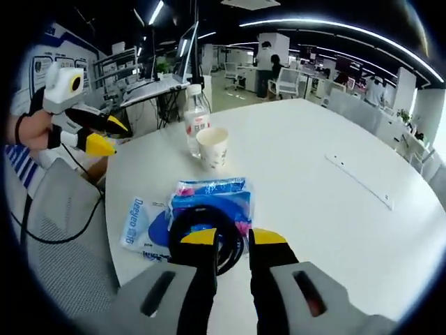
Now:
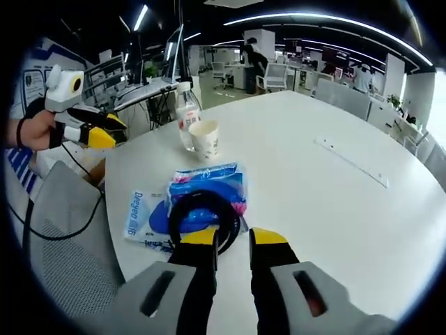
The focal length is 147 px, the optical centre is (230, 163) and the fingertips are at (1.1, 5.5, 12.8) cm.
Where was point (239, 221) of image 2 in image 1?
[243, 242]
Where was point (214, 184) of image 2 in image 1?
[219, 201]
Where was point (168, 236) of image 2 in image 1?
[167, 250]
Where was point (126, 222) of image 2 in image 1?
[124, 229]
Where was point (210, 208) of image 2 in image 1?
[213, 224]
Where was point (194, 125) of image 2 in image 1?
[202, 132]
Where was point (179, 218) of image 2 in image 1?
[180, 232]
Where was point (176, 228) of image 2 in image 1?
[176, 243]
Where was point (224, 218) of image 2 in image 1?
[227, 237]
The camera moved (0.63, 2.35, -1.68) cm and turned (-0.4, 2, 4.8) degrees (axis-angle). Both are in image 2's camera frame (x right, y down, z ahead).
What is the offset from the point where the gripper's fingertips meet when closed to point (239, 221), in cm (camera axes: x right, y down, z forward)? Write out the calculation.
Same point in image 1: (243, 242)
Lens distortion: too large to triangulate
Depth by eye ≈ 20.3 cm
Right of the camera ≈ 1.4 cm
Down from the camera ≈ 8.5 cm
Offset = (right, down, depth) − fingertips = (1.4, 8.5, 20.3) − (1.1, 5.5, 12.8) = (0.3, 3.0, 7.5) cm
Between the fingers? no
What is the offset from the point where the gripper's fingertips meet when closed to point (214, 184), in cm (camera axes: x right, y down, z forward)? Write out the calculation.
Same point in image 1: (219, 201)
Lens distortion: small
Without the rotation = (219, 201) rotated by (0.4, -2, -4.8) degrees = (217, 201)
Disparity in y = 201 − 184 = 17 px
Pixels from centre = 201 − 163 = 38 px
Depth = (focal length × move down − pixels from centre × move ahead) ÷ disparity = (147 × 2.35 − 38 × (-1.68)) ÷ 17 = (345.45 − (-63.84)) ÷ 17 = 409.29 ÷ 17 = 24.1 cm
Right of the camera = (x − centre x) × depth ÷ focal length = (214 − 230) × 24.1 ÷ 147 = -2.6 cm
Down from the camera = (y − centre y) × depth ÷ focal length = (184 − 163) × 24.1 ÷ 147 = 3.4 cm
Offset = (right, down, depth) − fingertips = (-2.6, 3.4, 24.1) − (1.1, 5.5, 12.8) = (-3.7, -2.1, 11.3) cm
Between the fingers? no
